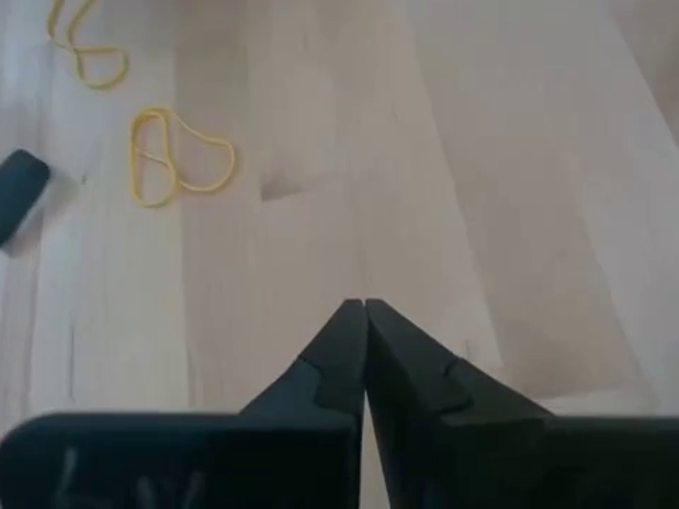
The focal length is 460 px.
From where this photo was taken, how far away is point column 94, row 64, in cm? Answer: About 30.0 centimeters.
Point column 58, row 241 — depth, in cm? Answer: About 25.7 centimeters.
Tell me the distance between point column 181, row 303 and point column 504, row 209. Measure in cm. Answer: About 16.0 centimeters.
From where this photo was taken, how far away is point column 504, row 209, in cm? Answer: About 20.8 centimeters.
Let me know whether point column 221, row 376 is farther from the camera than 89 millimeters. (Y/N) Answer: Y.
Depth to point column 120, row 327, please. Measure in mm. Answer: About 230 millimeters.
